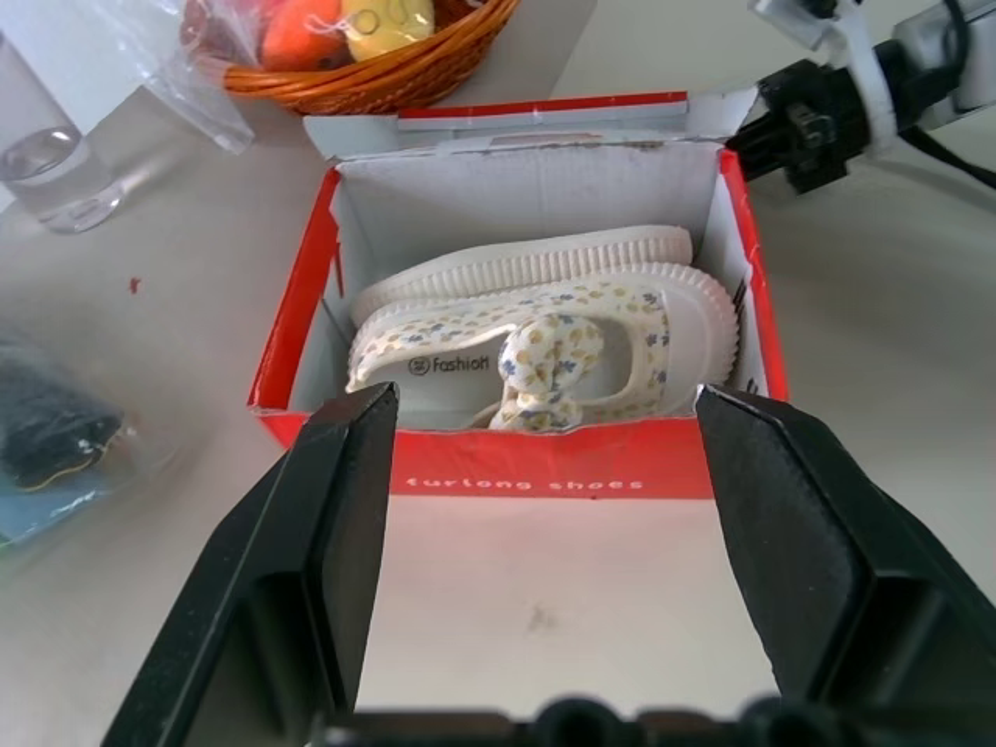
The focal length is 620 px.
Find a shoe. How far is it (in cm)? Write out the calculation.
Location: (478, 271)
Edge pixels: (356, 298), (688, 235)
Apparent span = √((688 - 356)² + (298 - 235)²) = 338 px
True span ≈ 15.6 cm
Depth = focal length × true span / apparent span = 620 × 15.6 / 338 = 28.6 cm
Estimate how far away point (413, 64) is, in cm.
38.2
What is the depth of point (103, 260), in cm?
41.5
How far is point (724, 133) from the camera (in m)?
0.281
